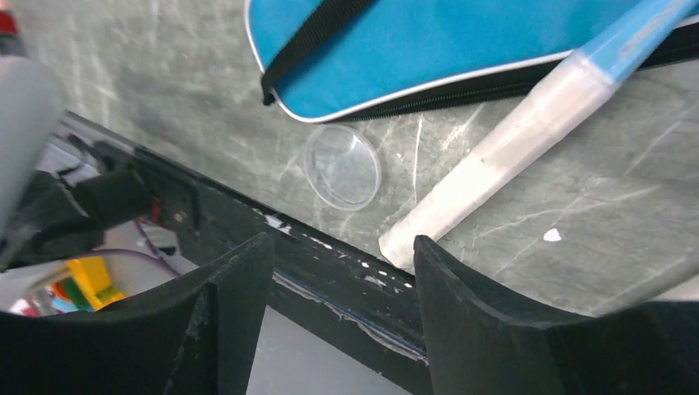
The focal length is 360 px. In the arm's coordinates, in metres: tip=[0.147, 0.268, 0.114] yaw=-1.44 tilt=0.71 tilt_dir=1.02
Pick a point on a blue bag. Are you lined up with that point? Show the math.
Blue bag: pixel (363, 59)
Where the gripper would land if it went straight down: (438, 165)
Offset right in the image: about -0.046 m
Offset up in the image: about 0.063 m
Image right, in the arm's axes = (cos(yaw), sin(yaw)) = (cos(-1.44), sin(-1.44)) = (0.130, -0.991)
Image up, in the arm's axes = (-sin(yaw), cos(yaw)) = (0.991, 0.130)
Move = offset right * image right + offset up * image up = -0.046 * (0.130, -0.991) + 0.063 * (0.991, 0.130) = (0.056, 0.054) m
Goal = tip + move = (0.147, 0.268) + (0.056, 0.054) = (0.203, 0.322) m
Distance to move = sqrt(0.056^2 + 0.054^2) = 0.078 m
Lined up (within 0.02 m)? 0.078 >= 0.02, so no
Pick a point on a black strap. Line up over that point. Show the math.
Black strap: pixel (316, 25)
Where the gripper would land if it went straight down: (438, 165)
Offset right in the image: about -0.074 m
Offset up in the image: about 0.081 m
Image right, in the arm's axes = (cos(yaw), sin(yaw)) = (cos(-1.44), sin(-1.44)) = (0.130, -0.991)
Image up, in the arm's axes = (-sin(yaw), cos(yaw)) = (0.991, 0.130)
Move = offset right * image right + offset up * image up = -0.074 * (0.130, -0.991) + 0.081 * (0.991, 0.130) = (0.071, 0.084) m
Goal = tip + move = (0.147, 0.268) + (0.071, 0.084) = (0.218, 0.352) m
Distance to move = sqrt(0.071^2 + 0.084^2) = 0.110 m
Already lined up (within 0.02 m)? 0.110 >= 0.02, so no
